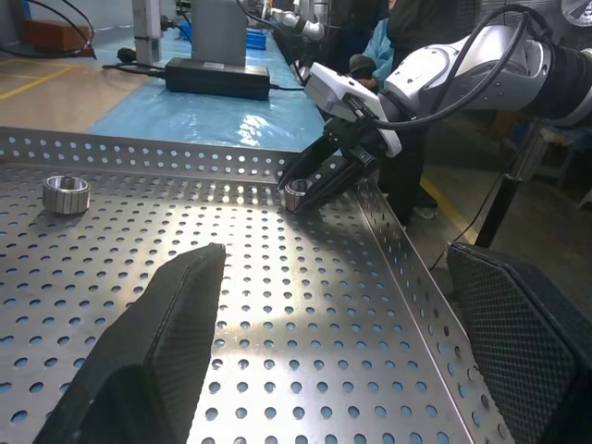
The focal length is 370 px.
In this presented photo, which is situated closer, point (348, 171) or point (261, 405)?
point (261, 405)

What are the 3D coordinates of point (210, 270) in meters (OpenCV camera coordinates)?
(-0.021, 0.011, 0.088)

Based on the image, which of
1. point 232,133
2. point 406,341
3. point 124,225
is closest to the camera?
point 406,341

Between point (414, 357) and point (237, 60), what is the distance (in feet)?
2.48

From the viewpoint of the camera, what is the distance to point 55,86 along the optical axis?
0.64 metres

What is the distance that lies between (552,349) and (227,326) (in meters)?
0.19

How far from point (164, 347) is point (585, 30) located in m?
0.41

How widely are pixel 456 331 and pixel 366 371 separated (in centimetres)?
5.8

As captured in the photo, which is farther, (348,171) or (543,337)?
(348,171)

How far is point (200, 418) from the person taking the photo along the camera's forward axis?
177mm

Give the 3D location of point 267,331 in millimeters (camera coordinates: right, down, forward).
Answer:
(-18, 66, 229)

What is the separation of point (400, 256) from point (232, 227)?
147 mm

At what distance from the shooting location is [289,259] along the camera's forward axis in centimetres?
29.7

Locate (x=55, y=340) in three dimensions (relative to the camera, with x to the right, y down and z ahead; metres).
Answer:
(-0.136, 0.064, 0.202)

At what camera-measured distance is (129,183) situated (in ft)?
1.21

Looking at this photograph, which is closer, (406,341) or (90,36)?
(406,341)

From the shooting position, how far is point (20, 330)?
8.05 inches

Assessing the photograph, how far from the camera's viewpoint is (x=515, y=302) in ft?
0.24

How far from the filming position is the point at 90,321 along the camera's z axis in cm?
21.7

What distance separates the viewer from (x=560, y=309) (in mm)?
67

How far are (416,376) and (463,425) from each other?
0.03 m

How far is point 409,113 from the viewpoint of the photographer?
13.54 inches

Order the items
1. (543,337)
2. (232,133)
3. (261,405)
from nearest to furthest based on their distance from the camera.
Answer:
1. (543,337)
2. (261,405)
3. (232,133)
